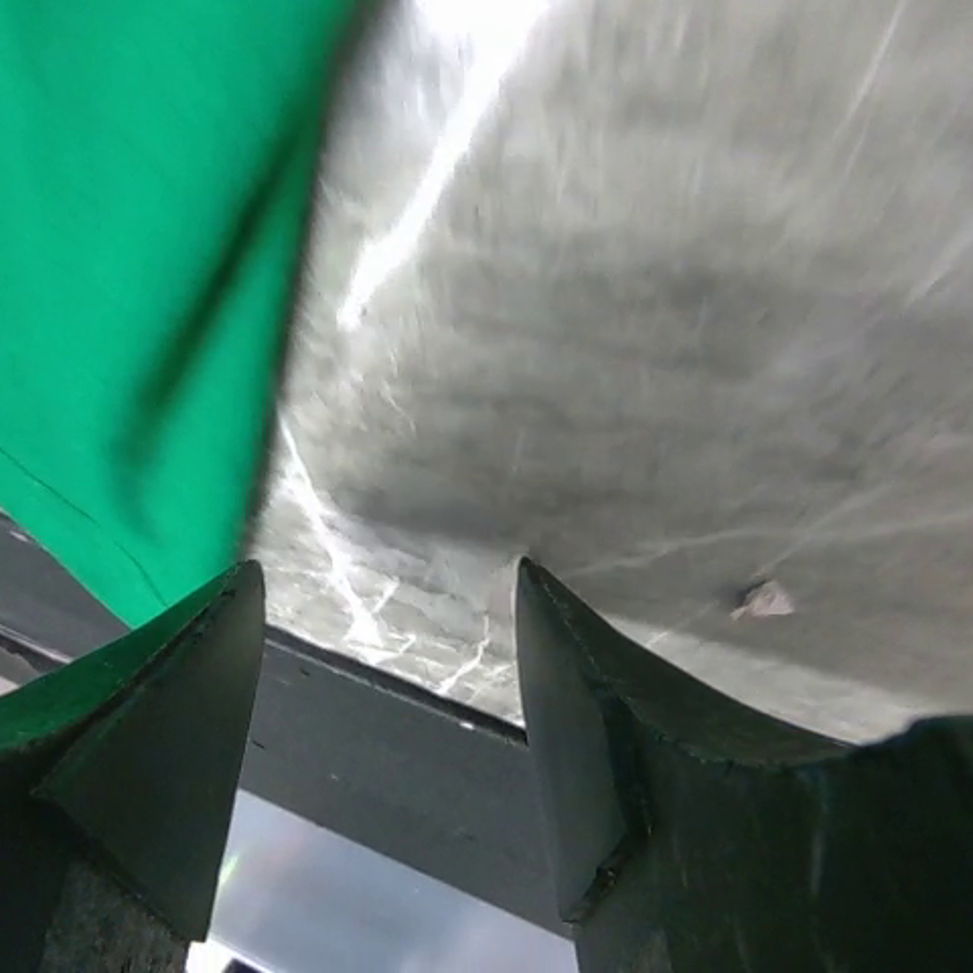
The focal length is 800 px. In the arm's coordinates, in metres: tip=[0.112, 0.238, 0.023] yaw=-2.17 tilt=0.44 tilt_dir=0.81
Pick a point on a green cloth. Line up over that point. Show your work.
Green cloth: at (27, 207)
Going straight down, the gripper lands at: (414, 537)
Gap right in the image ≈ -0.066 m
Gap up in the image ≈ 0.059 m
Image right, in the arm's axes = (cos(yaw), sin(yaw)) = (cos(-2.17), sin(-2.17)) = (-0.564, -0.826)
Image up, in the arm's axes = (-sin(yaw), cos(yaw)) = (0.826, -0.564)
Move = gap right × image right + gap up × image up = -0.066 × (-0.564, -0.826) + 0.059 × (0.826, -0.564) = (0.086, 0.021) m
Goal = tip + move = (0.112, 0.238) + (0.086, 0.021) = (0.198, 0.259) m
Distance to move = √(0.086² + 0.021²) = 0.089 m
Already lined up (within 0.02 m)? 0.089 ≥ 0.02, so no
